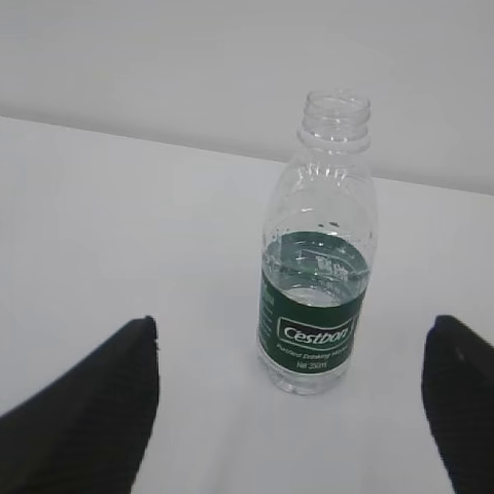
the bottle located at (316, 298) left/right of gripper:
Right.
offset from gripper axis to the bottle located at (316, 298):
2 centimeters to the right and 6 centimeters down.
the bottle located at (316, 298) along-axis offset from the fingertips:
11 centimeters.
